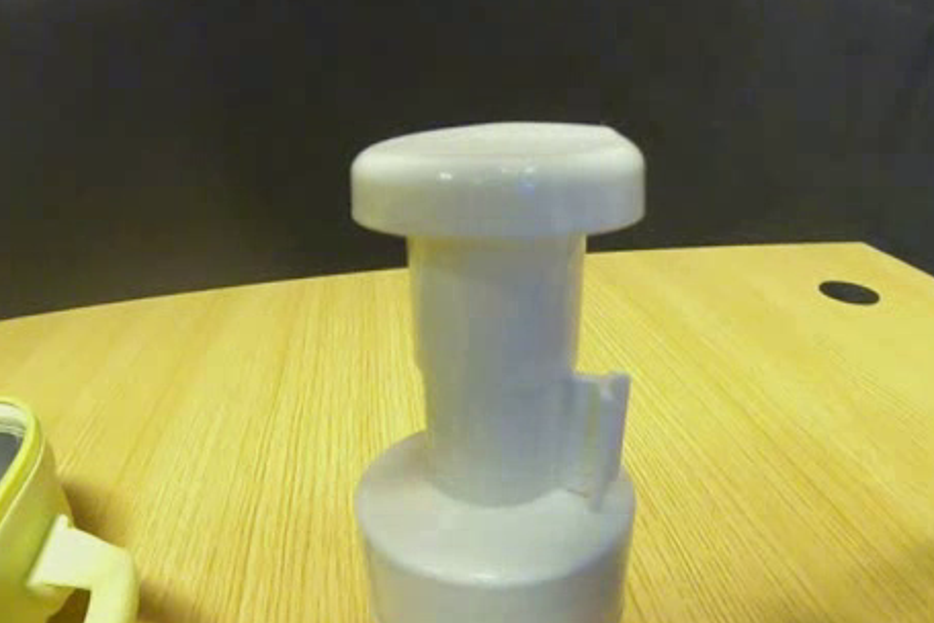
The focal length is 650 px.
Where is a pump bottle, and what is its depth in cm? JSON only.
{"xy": [494, 531], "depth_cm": 9.6}
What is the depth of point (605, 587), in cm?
9.9
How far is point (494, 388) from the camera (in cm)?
8.9
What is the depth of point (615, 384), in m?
0.094
